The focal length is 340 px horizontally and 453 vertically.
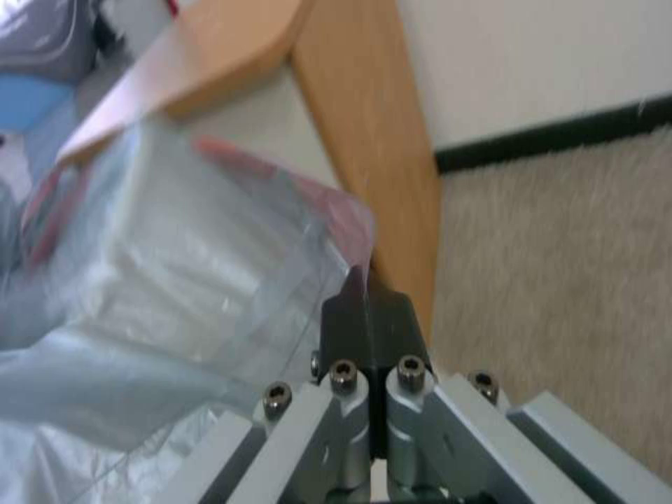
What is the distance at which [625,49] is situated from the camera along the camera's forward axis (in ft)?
1.884

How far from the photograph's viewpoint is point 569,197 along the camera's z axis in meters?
0.625

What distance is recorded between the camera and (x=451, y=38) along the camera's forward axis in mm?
623

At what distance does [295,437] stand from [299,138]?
30.4 cm

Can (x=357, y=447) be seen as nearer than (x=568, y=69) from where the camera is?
Yes

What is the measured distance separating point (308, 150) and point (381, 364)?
28.1 centimetres

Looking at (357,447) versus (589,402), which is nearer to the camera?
(357,447)

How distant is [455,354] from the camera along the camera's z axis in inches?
22.47

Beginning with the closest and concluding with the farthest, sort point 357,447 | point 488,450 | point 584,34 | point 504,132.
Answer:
1. point 488,450
2. point 357,447
3. point 584,34
4. point 504,132

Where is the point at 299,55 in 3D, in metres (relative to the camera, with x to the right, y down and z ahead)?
(-0.032, -0.129, 0.296)

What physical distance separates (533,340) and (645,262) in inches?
7.47

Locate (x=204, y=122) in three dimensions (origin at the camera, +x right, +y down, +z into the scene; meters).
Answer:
(-0.146, -0.108, 0.375)

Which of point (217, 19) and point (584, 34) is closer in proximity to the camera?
point (217, 19)

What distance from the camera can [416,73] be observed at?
67.2 centimetres

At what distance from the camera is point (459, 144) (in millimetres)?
753

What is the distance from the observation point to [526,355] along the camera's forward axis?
1.720 ft

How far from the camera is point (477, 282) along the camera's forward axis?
61.9 centimetres

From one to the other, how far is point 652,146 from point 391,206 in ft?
1.696

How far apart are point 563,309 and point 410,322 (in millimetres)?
538

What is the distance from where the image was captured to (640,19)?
0.546 m

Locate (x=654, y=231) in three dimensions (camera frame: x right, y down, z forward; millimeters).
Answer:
(502, -27, 536)

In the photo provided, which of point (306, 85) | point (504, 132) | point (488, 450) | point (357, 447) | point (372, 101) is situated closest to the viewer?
point (488, 450)

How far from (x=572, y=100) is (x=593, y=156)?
91mm
